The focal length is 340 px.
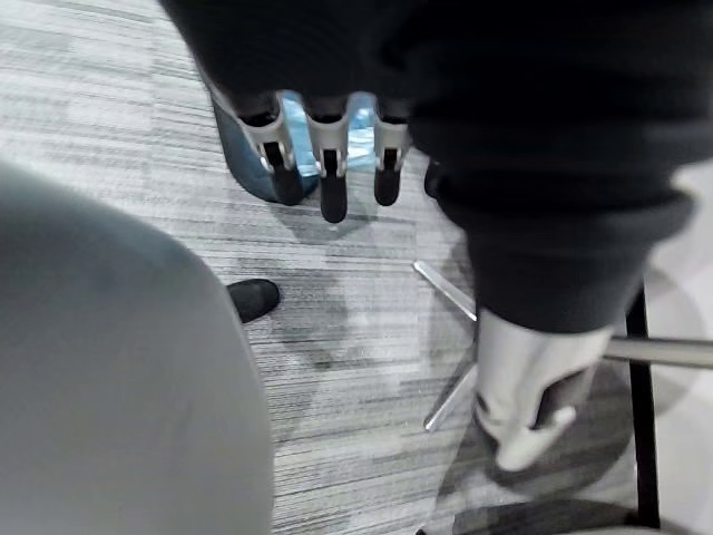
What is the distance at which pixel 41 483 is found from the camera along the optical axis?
0.091 metres

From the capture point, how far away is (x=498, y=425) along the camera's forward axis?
0.077m

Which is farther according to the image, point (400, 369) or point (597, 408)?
point (597, 408)

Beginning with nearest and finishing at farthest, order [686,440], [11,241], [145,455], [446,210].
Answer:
[446,210] < [11,241] < [145,455] < [686,440]

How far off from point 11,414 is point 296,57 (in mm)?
116

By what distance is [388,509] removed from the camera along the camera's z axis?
0.609 metres

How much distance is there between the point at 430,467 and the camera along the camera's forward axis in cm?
64.9

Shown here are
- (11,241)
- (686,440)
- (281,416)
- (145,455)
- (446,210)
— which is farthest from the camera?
(686,440)

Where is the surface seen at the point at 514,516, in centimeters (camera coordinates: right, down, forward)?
(30.8, 50.3, 70.6)

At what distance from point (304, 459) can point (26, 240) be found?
56.1 cm

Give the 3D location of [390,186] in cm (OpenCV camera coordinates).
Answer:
(1.2, -4.7, 17.5)

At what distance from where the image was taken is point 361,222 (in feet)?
2.120

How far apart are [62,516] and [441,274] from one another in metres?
0.659

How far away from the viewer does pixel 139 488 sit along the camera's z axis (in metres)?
0.116

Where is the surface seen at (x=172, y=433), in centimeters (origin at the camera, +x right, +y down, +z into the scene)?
(-7.6, 6.1, 13.1)

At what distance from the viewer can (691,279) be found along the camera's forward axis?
73.2 cm

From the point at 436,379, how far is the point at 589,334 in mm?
654

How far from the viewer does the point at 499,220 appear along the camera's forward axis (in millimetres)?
54

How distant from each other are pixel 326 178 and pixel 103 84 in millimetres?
567

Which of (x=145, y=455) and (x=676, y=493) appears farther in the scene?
(x=676, y=493)

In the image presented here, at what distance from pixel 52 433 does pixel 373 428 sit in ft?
1.892

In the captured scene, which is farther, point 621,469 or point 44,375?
point 621,469

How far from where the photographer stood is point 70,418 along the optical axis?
10.1 cm
